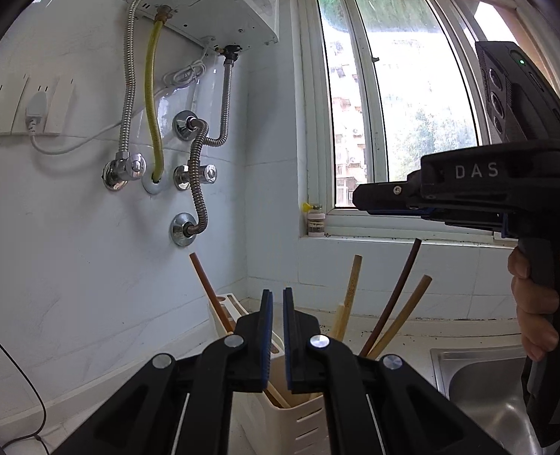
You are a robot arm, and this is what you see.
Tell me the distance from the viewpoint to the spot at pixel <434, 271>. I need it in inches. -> 16.4 in
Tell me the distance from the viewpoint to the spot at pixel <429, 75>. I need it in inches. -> 18.2 in
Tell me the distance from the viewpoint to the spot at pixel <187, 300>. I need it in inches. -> 16.6 in
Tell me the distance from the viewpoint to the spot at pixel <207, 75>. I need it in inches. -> 16.7 in
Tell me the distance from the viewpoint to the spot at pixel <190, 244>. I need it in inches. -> 17.0 in
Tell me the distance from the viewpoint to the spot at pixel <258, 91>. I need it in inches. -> 22.2 in
